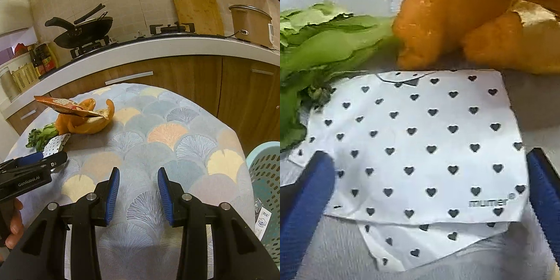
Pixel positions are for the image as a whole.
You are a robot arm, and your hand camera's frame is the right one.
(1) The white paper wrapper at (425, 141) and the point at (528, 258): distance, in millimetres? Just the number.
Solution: 63
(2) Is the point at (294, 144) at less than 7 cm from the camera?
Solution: no
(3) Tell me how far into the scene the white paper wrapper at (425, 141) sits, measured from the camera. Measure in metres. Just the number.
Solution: 0.120
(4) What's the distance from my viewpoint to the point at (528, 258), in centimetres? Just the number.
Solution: 11.8
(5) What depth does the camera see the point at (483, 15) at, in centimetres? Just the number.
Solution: 12.9
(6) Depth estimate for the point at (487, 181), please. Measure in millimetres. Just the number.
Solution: 112
